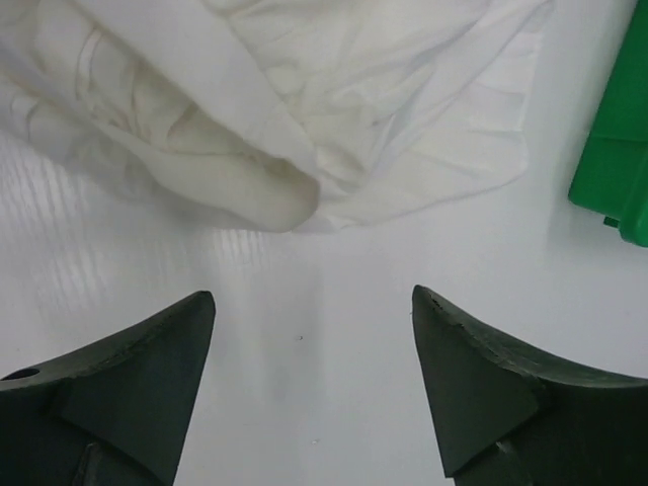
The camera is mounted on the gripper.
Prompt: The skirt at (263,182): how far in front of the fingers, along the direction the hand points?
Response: 2.7 in

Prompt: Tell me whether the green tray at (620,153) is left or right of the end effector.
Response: right

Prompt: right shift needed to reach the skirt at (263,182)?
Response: no

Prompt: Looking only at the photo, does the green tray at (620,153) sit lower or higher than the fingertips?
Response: higher

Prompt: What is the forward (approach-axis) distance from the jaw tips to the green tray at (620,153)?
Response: 5.0 in

